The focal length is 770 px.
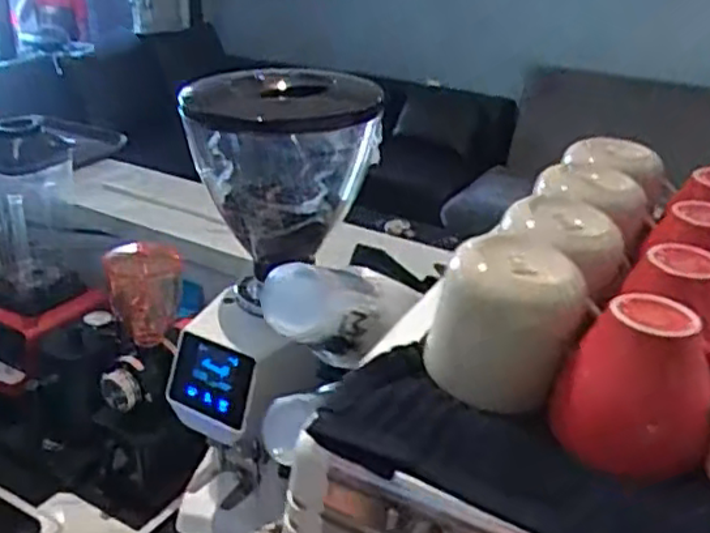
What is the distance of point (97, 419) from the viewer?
3.514 feet

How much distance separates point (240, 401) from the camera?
86.5 centimetres

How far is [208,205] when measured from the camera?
1.274 metres

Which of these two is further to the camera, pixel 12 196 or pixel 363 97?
pixel 12 196

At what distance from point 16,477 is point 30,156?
18.94 inches

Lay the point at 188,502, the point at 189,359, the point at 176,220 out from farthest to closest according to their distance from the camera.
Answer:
the point at 176,220, the point at 188,502, the point at 189,359

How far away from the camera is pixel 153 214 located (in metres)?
1.324

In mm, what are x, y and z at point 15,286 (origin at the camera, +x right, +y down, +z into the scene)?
(-560, 33, 1250)

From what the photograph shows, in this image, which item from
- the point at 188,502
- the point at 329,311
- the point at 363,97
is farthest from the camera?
the point at 188,502

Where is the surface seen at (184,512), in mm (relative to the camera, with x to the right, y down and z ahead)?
(-225, 325, 1014)

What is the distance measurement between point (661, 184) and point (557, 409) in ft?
0.994

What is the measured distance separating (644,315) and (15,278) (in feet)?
3.581

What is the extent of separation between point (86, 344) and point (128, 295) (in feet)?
0.581

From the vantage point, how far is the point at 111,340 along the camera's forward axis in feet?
3.634

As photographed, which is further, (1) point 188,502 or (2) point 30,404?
(2) point 30,404

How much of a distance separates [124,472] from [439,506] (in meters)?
0.747

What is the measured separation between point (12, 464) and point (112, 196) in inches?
19.44

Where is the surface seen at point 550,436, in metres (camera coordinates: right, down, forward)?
(0.113, 0.099, 0.454)

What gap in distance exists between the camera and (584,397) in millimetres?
445

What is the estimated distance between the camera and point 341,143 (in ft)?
2.596

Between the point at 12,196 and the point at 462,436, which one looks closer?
the point at 462,436

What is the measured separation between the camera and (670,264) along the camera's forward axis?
18.60 inches

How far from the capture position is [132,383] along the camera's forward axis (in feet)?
3.389
